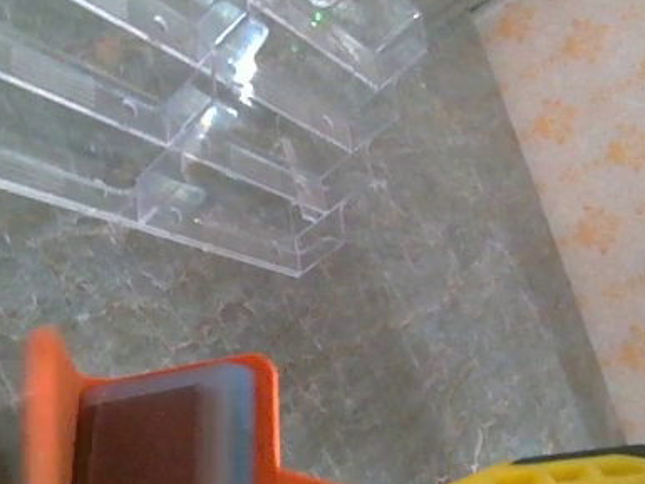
I'm trying to tell which is farther from the camera, the spot at pixel (478, 143) or the spot at pixel (526, 409).
Answer: The farther one is the spot at pixel (478, 143).
Tell which is farther away: the spot at pixel (466, 273) or the spot at pixel (528, 195).
Answer: The spot at pixel (528, 195), by depth.
The spot at pixel (451, 444) and the spot at pixel (526, 409): distance? Round it.
Answer: approx 13 cm
What's the depth to the spot at pixel (252, 79)? Round it.
Answer: 28 cm from the camera.
What is the depth value of the spot at pixel (451, 444)? Round it.
Answer: Estimated at 39 cm.
please estimate depth for the spot at pixel (637, 374)
Round it.
Answer: About 70 cm from the camera.
